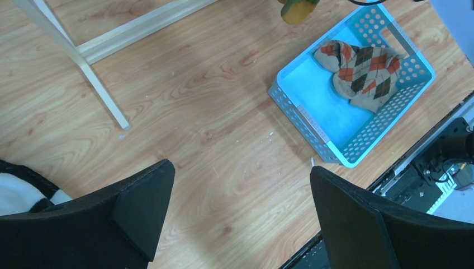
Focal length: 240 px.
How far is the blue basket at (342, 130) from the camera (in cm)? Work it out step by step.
Physical size ≈ 29.3 cm
Edge pixels: (300, 132), (411, 41)
Size in pixels = √((411 − 300)² + (132 − 41)²) = 144 px
Depth = focal length × physical size / size in pixels = 240 × 29.3 / 144 = 48.8 cm
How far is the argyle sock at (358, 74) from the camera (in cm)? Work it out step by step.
Physical size ≈ 15.7 cm
Edge pixels: (323, 66), (395, 83)
Size in pixels = √((395 − 323)² + (83 − 66)²) = 74 px
Depth = focal length × physical size / size in pixels = 240 × 15.7 / 74 = 50.9 cm
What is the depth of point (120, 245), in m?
0.087
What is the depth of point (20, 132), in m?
0.381
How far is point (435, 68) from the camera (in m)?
0.606
